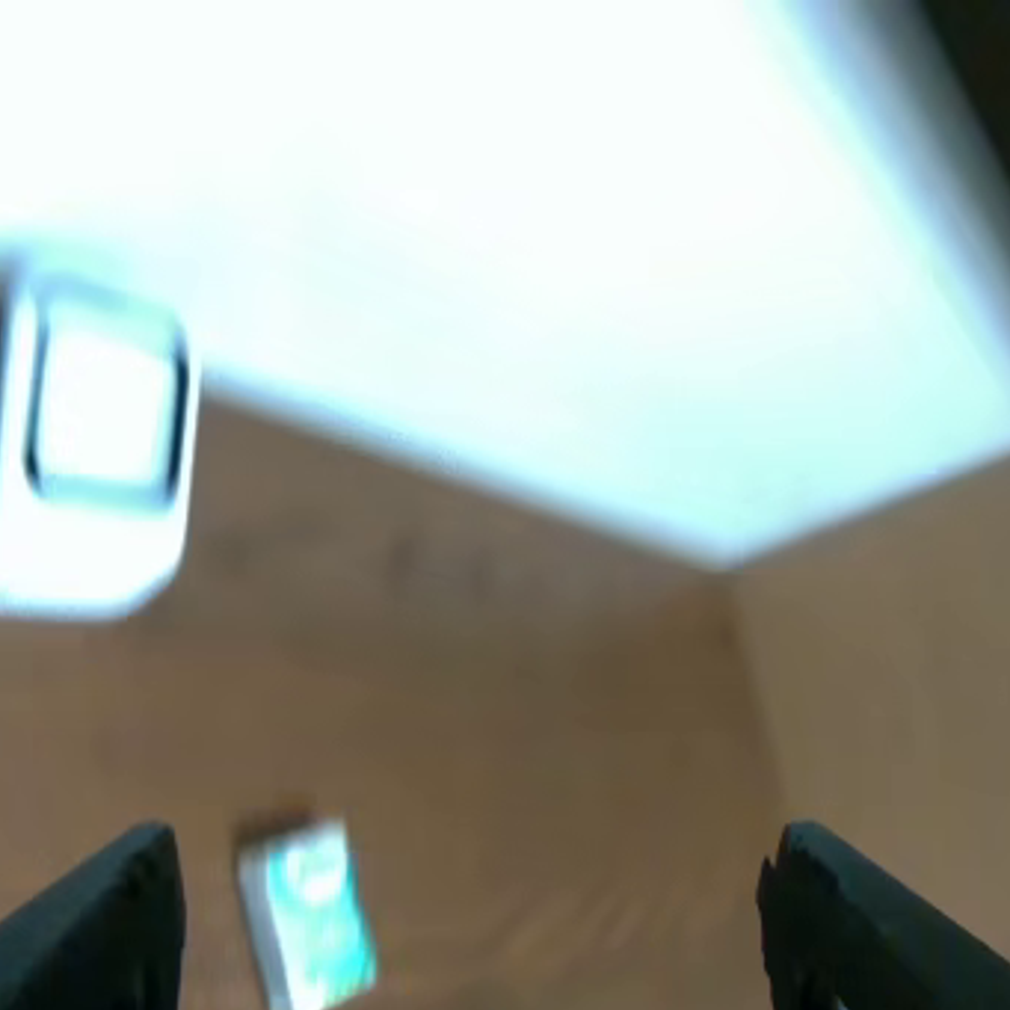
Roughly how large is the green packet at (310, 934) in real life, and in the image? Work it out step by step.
Physical size ~ 8.0 cm
Opposite edges: (286, 837), (328, 1007)
Apparent size = sqrt((328 - 286)**2 + (1007 - 837)**2) = 175 px
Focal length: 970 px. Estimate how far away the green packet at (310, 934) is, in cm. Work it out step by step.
Distance from the camera = focal length * physical size / apparent size = 970 * 8.0 / 175 = 44.3 cm
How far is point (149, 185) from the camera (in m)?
0.404
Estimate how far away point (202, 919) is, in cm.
44.4
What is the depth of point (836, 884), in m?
0.079
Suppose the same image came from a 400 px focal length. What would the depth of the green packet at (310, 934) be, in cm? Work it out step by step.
Distance from the camera = focal length * physical size / apparent size = 400 * 8.0 / 175 = 18.3 cm
